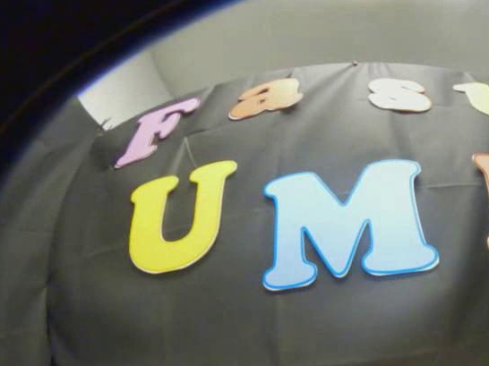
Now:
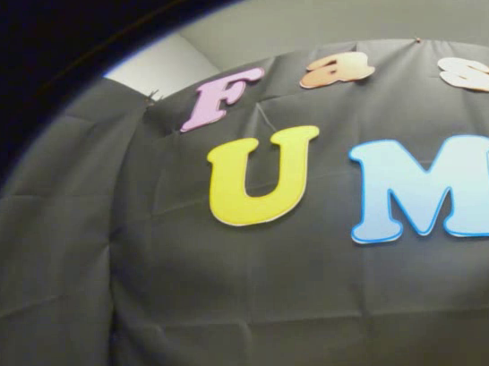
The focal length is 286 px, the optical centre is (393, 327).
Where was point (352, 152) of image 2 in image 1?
[267, 188]
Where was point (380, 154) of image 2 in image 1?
[295, 188]
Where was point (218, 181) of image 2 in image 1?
[137, 223]
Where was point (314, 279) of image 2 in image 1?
[225, 330]
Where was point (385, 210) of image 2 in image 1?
[298, 251]
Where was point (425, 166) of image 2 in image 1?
[342, 199]
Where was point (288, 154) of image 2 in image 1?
[204, 193]
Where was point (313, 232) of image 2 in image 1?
[226, 278]
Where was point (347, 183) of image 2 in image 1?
[261, 223]
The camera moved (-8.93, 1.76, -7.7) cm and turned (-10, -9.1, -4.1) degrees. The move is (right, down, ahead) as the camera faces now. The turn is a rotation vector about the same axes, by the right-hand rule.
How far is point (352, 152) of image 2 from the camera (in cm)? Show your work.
Match in image 1: (267, 188)
Lens distortion: too large to triangulate
Depth: about 66.5 cm
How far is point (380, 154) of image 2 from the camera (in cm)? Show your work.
Match in image 1: (295, 188)
Lens distortion: too large to triangulate
Depth: about 67.5 cm
